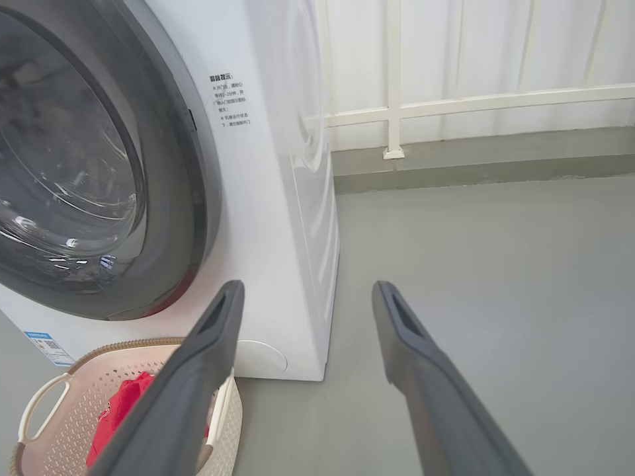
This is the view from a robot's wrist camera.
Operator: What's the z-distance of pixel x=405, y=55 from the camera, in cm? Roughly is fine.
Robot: 93 cm.
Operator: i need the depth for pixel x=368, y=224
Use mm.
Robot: 921 mm.
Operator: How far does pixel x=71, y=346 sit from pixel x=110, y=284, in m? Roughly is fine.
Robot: 0.28 m.
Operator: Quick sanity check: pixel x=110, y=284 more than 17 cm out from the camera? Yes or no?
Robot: Yes.
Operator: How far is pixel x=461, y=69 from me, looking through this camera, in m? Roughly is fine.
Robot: 0.93 m.
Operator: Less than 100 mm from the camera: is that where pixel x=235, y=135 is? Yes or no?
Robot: No.
